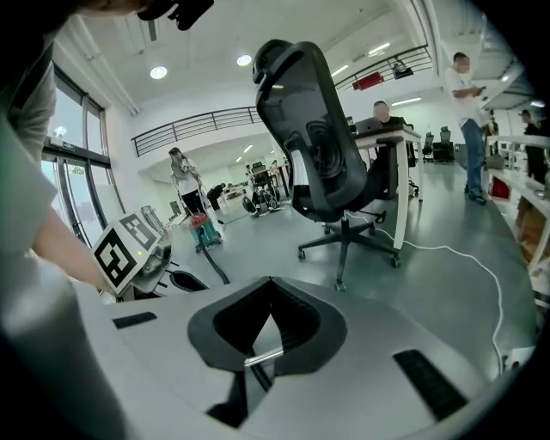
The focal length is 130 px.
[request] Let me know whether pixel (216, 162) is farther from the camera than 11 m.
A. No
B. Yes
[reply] A.
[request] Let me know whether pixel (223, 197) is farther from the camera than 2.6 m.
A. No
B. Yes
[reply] B.
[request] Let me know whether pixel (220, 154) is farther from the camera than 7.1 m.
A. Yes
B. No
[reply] B.
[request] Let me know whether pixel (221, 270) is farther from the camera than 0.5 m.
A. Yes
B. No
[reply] A.
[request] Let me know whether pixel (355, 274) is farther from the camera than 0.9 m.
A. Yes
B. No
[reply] B.
